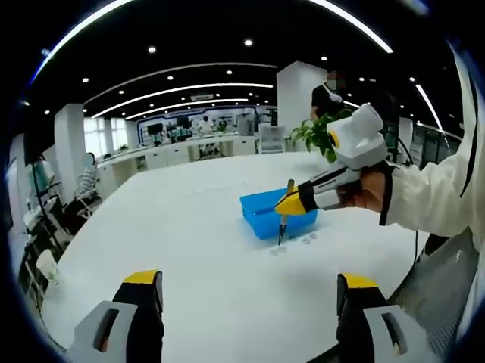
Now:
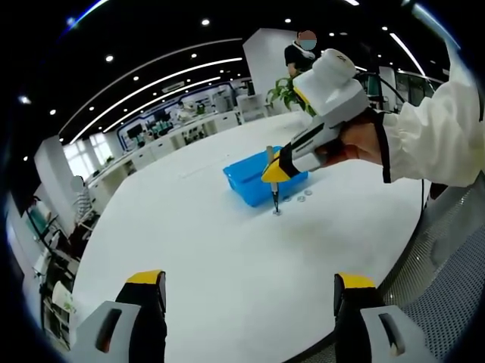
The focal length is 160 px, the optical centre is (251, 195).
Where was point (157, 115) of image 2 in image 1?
[179, 119]
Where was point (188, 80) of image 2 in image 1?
[217, 94]
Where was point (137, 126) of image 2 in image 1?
[158, 125]
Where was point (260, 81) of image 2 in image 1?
[285, 114]
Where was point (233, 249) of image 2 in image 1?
[235, 275]
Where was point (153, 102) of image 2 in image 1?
[179, 106]
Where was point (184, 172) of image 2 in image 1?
[197, 187]
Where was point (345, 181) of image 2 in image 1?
[348, 232]
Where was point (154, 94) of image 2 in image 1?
[183, 98]
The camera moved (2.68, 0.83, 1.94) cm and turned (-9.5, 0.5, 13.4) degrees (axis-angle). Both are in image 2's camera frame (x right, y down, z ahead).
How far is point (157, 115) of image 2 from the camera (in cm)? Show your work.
In image 1: (179, 119)
Lens distortion: too large to triangulate
Depth ~ 423.6 cm
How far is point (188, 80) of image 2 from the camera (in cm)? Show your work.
In image 1: (217, 94)
Lens distortion: too large to triangulate
Depth ~ 408.9 cm
